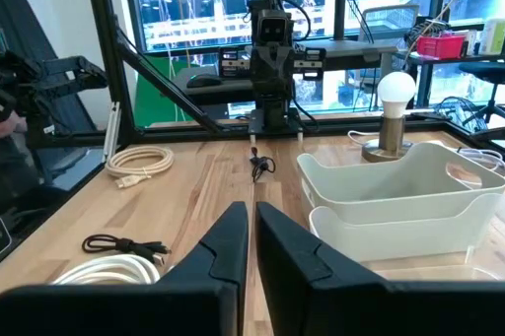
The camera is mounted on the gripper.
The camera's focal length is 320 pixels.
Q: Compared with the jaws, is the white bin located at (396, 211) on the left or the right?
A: right
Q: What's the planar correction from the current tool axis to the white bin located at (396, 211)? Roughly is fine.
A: right 16 centimeters, down 10 centimeters
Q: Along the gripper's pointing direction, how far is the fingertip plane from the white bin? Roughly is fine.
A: 18 centimeters
